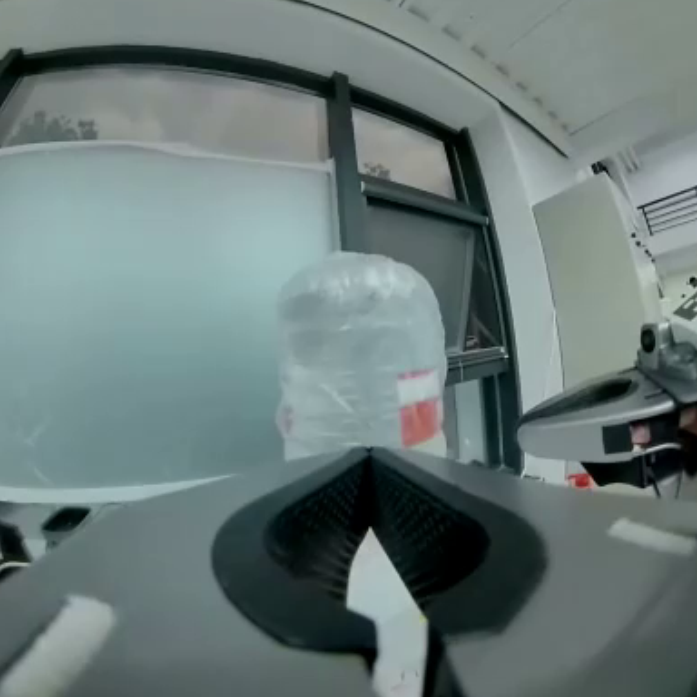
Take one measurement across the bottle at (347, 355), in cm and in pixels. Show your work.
Physical size ≈ 24.9 cm
Opposite edges: (280, 355), (445, 355)
Size in the image = 445 − 280 = 165 px
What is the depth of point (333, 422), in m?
0.33
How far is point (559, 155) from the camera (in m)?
1.85
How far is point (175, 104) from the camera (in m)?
0.81
